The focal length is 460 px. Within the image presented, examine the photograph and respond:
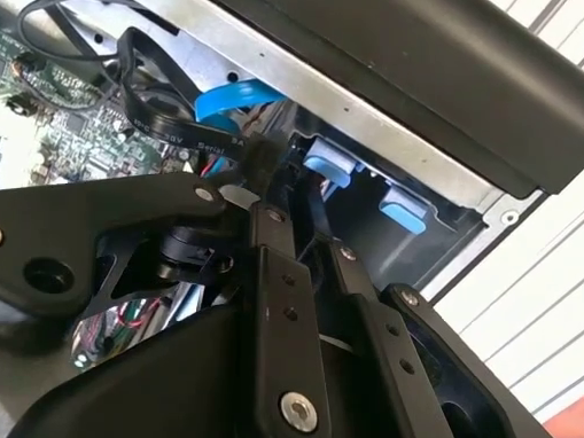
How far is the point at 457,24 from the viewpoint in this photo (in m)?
0.12

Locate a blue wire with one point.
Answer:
(228,102)

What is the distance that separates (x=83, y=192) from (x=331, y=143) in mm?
85

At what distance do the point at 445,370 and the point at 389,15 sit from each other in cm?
8.9

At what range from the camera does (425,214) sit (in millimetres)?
155

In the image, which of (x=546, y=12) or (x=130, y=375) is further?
(x=546, y=12)

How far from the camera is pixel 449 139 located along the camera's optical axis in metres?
0.13

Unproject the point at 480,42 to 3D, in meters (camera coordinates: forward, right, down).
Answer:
(0.122, 0.050, -0.047)

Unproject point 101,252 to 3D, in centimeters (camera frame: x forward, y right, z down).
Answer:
(8.5, -3.7, 0.7)

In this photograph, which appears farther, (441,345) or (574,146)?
(574,146)

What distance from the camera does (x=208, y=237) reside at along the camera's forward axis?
0.11 metres

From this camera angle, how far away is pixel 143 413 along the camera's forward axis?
6.2 centimetres

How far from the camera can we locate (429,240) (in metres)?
0.18

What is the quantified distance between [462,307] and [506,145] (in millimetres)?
263

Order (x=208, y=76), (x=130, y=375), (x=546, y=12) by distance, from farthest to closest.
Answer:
(x=546, y=12), (x=208, y=76), (x=130, y=375)

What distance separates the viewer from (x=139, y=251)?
0.339 feet

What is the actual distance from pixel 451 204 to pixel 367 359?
0.275 ft

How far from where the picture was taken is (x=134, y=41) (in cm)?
15.9
